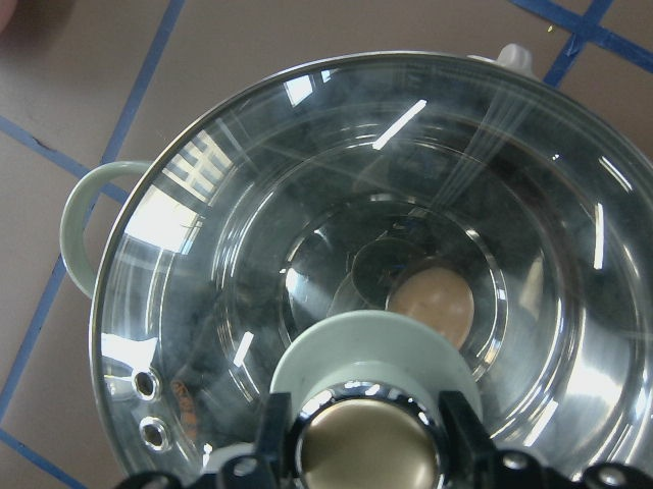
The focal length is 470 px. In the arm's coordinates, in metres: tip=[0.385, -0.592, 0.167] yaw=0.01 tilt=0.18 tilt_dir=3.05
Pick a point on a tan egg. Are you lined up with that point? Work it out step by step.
Tan egg: pixel (436, 297)
Where the gripper would land: (364, 418)
Gap right in the picture ≈ 0.028 m
Gap up in the picture ≈ 0.020 m
Picture right, in the arm's axes = (cos(yaw), sin(yaw)) = (cos(0.01), sin(0.01)) = (1.000, 0.010)
Picture up, in the arm's axes = (-sin(yaw), cos(yaw)) = (-0.010, 1.000)
Move = gap right × picture right + gap up × picture up = 0.028 × (1.000, 0.010) + 0.020 × (-0.010, 1.000) = (0.028, 0.020) m
New position = tip + move = (0.385, -0.592) + (0.028, 0.020) = (0.413, -0.572) m
Distance to move = √(0.028² + 0.020²) = 0.034 m
Lined up (within 0.02 m)? 0.034 ≥ 0.02, so no
